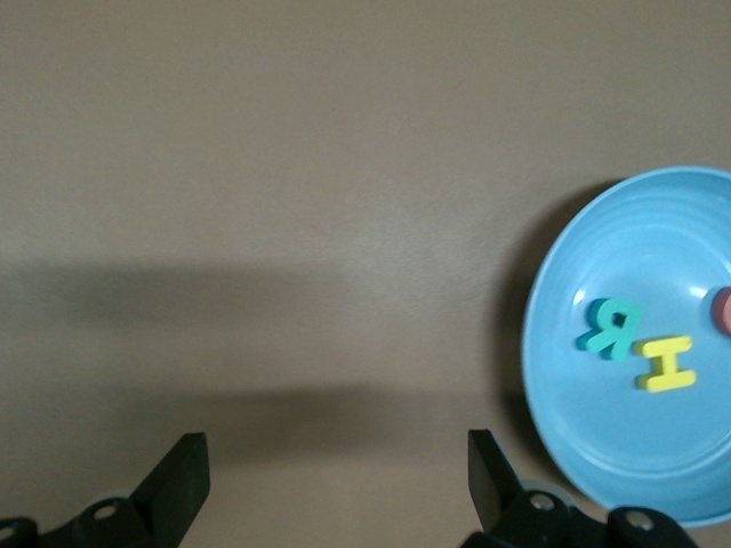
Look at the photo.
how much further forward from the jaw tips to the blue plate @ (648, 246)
around 10.1 centimeters
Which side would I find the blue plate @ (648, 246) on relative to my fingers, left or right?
right
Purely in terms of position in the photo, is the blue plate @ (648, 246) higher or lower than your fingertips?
higher
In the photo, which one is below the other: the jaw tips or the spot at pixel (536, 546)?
the spot at pixel (536, 546)
